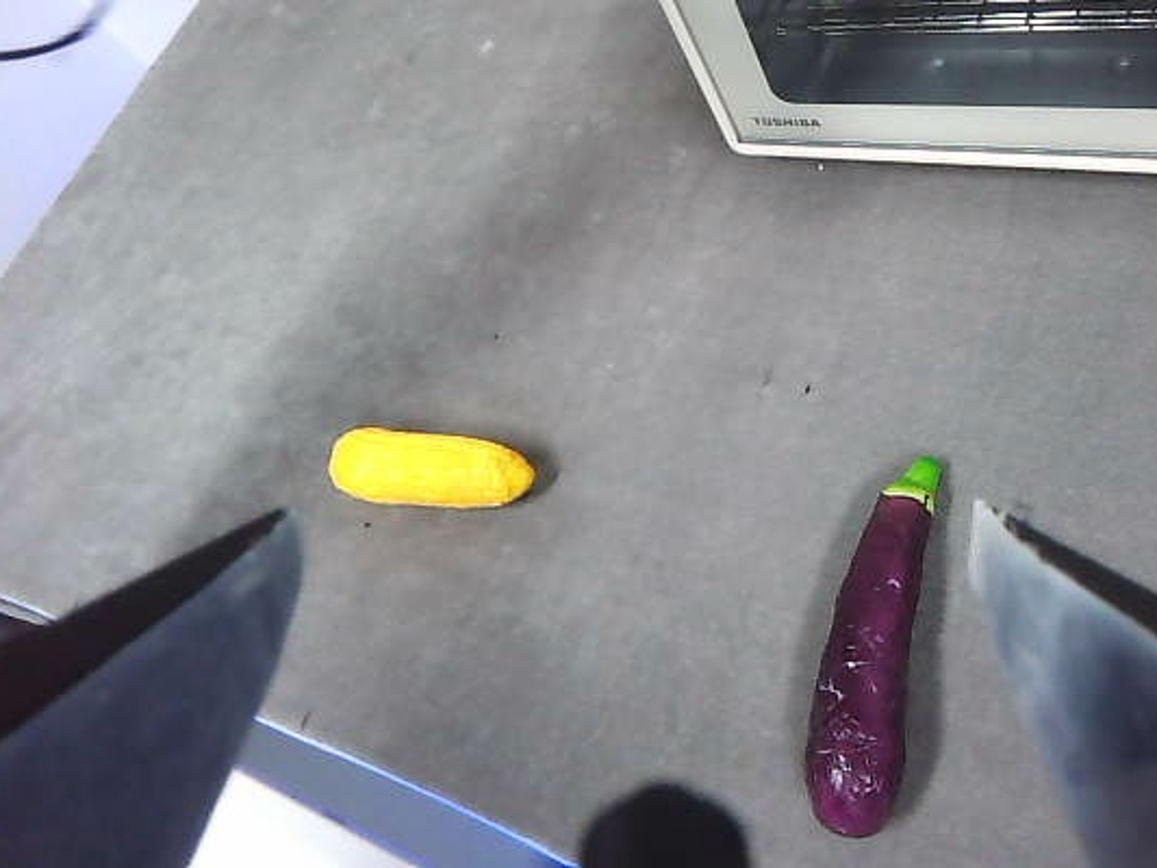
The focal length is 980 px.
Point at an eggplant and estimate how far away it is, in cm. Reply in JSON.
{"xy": [873, 660], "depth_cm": 41.4}
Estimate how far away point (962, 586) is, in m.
0.451
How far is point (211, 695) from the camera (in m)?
0.105
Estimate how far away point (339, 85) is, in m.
0.834
